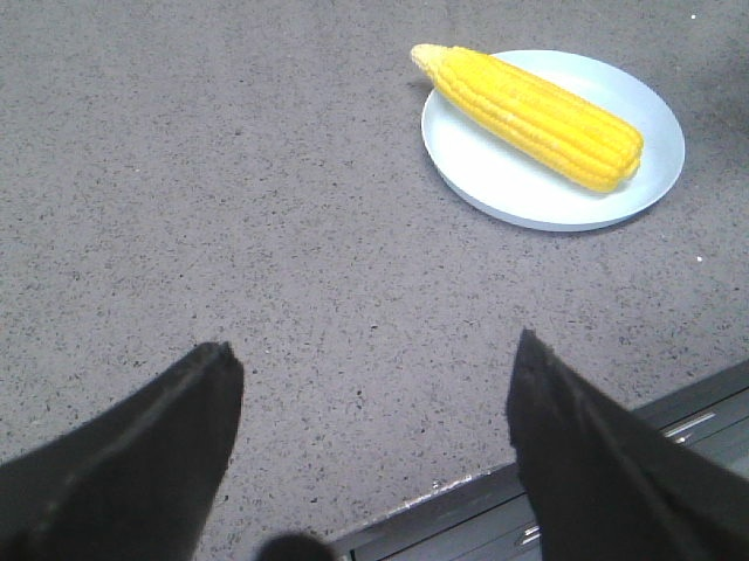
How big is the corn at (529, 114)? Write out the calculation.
Actual size ≈ 18.3 cm
Endpoints: (411, 54), (636, 169)
Size in pixels = √((636 − 411)² + (169 − 54)²) = 253 px
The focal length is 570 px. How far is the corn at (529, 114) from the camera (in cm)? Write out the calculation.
Depth = focal length × actual size / size in pixels = 570 × 18.3 / 253 = 41.2 cm
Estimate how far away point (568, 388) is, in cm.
9.3
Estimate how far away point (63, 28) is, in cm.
53.0
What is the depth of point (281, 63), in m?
0.495
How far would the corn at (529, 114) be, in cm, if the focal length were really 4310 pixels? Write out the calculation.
Depth = focal length × actual size / size in pixels = 4310 × 18.3 / 253 = 311.8 cm
